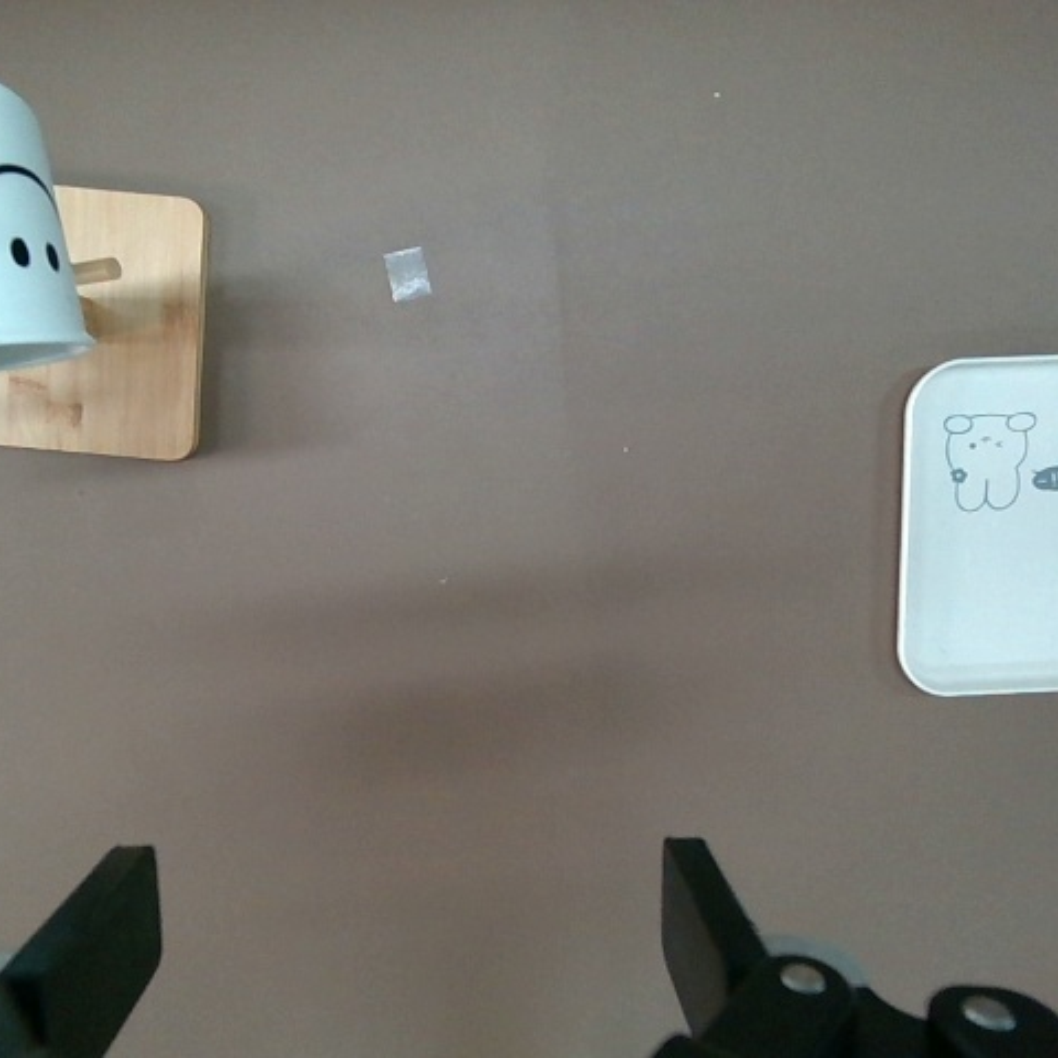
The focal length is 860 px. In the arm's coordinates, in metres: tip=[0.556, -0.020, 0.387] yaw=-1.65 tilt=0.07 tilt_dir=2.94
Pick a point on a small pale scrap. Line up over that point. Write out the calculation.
Small pale scrap: at (411, 274)
Where the gripper would land: (460, 535)
Offset right in the picture ≈ -0.027 m
Offset up in the picture ≈ 0.165 m
Picture right, in the arm's axes = (cos(yaw), sin(yaw)) = (cos(-1.65), sin(-1.65)) = (-0.079, -0.997)
Picture up, in the arm's axes = (-sin(yaw), cos(yaw)) = (0.997, -0.079)
Move = offset right · picture right + offset up · picture up = -0.027 · (-0.079, -0.997) + 0.165 · (0.997, -0.079) = (0.167, 0.014) m
Goal = tip + move = (0.556, -0.020) + (0.167, 0.014) = (0.723, -0.006) m
Distance to move = √(0.167² + 0.014²) = 0.168 m
Lined up before moving (within 0.02 m)? 0.168 ≥ 0.02, so no
